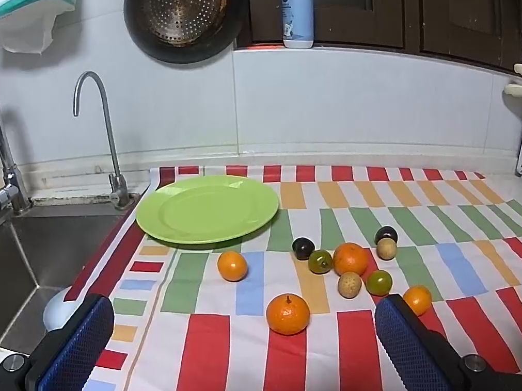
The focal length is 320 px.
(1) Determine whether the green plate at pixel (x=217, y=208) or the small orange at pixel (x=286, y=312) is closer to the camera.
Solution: the small orange
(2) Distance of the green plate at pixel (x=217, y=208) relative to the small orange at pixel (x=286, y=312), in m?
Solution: 0.268 m
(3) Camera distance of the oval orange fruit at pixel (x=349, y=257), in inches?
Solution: 13.1 in
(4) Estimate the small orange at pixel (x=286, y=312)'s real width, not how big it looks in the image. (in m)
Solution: 0.041 m
